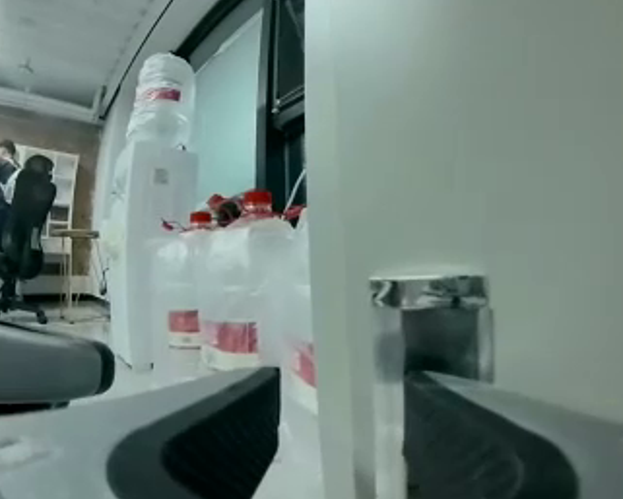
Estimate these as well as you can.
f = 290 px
1. Ranking point [228, 94] and point [330, 313] by distance from the camera, which comes out farther?
Point [228, 94].
2. What's the range from the camera to point [379, 204]? (Unit: cm) No need to be exact. Say it as you would aloud.
Twelve centimetres.
3. Depth of point [247, 179] from the viewer? (Unit: cm) No need to be exact. Say it as you would aloud.
One hundred sixty centimetres.
4. Need the farther of point [117, 66] and point [72, 216] from the camera.
Point [72, 216].
5. Estimate depth: point [88, 280]. (Unit: cm) No need to be exact. Say it as you would aloud.
Three hundred sixty-three centimetres.
6. Give an estimate of the distance between point [330, 313] and point [88, 280]. (Unit: cm) No need to be exact. Say it as you would aloud.
Four hundred sixty-nine centimetres.
7. How much distance lies between point [379, 204] and point [247, 179], point to point? (Unit: cm) No need to be exact. Say it as you would aloud.
One hundred fifty-eight centimetres.
8. Give the 3D distance separating point [117, 66] and point [228, 94]. (Unit: cm) No need to be exact. Say it as you would aloud.
Two hundred sixty-two centimetres.
